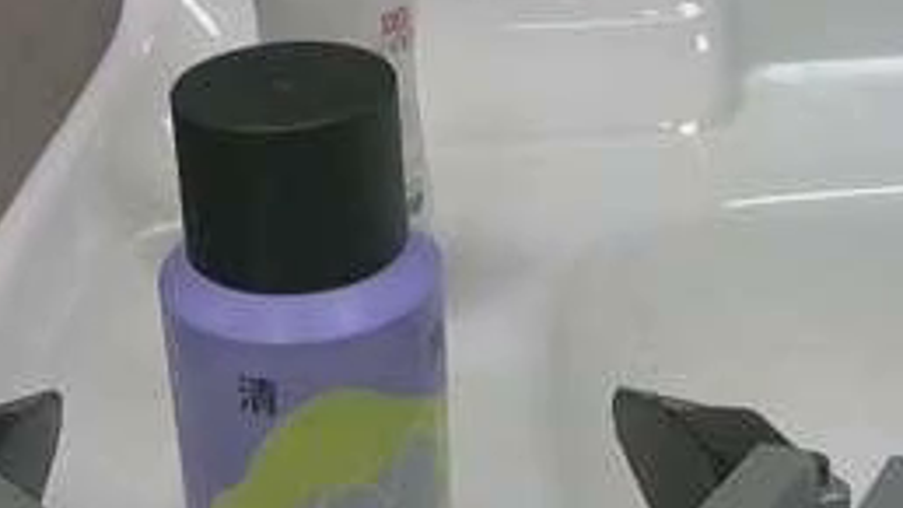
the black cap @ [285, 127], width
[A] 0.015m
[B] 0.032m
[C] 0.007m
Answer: B
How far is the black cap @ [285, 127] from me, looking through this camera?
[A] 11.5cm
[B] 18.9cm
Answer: B
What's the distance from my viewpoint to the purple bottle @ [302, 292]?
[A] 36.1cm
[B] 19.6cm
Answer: B
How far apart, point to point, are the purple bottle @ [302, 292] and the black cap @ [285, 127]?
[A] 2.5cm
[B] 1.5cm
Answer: A
